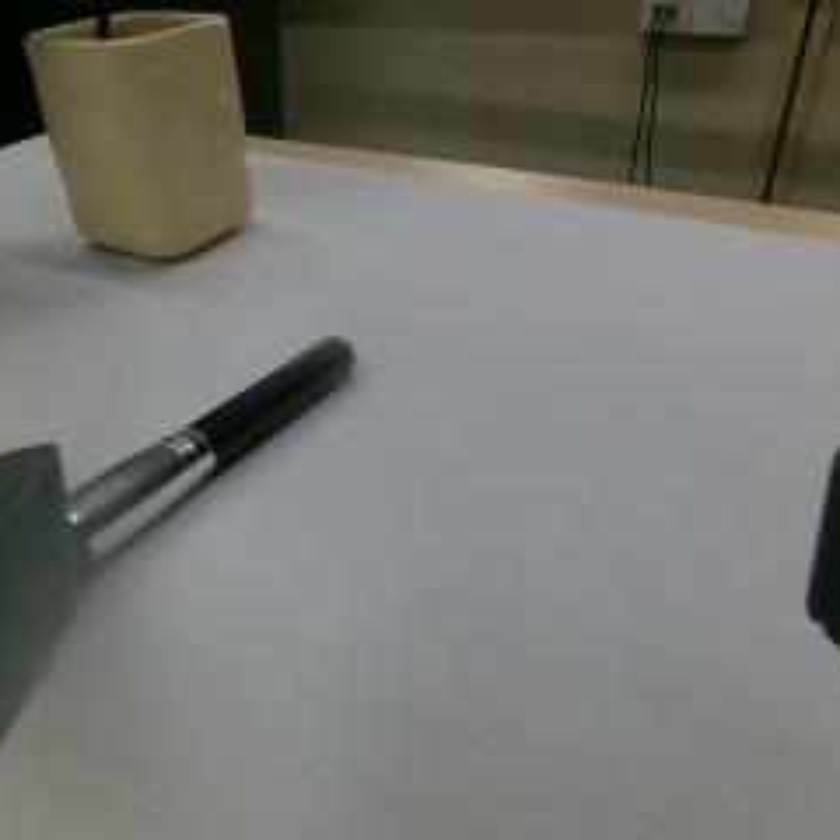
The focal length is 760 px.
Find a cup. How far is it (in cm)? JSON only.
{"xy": [138, 89], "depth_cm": 34.7}
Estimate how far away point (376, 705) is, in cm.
18.1
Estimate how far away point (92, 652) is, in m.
0.198
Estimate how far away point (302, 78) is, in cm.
168.7
